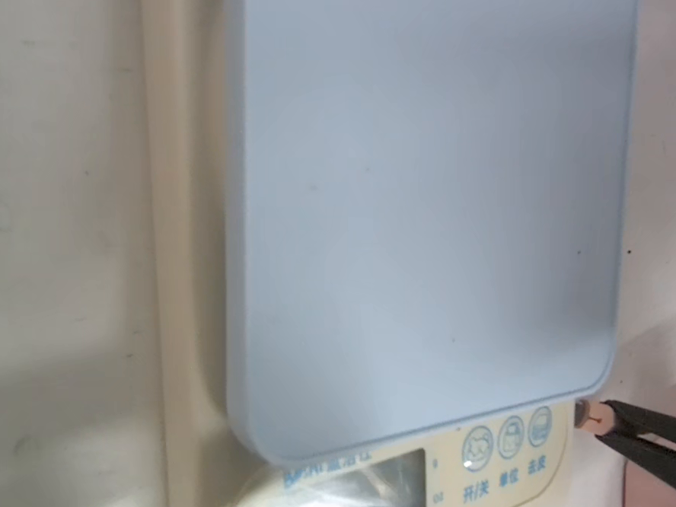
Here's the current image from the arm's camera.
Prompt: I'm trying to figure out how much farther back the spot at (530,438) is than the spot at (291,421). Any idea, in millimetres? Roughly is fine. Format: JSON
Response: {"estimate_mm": 62}

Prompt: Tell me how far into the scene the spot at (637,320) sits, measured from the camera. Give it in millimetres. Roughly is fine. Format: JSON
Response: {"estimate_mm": 240}

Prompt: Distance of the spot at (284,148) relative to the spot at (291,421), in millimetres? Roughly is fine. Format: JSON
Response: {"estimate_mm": 47}

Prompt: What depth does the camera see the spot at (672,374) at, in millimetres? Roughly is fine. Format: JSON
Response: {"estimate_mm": 264}

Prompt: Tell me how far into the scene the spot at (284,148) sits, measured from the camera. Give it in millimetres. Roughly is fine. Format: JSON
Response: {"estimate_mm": 95}

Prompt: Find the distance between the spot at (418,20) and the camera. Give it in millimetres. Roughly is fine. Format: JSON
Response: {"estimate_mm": 114}

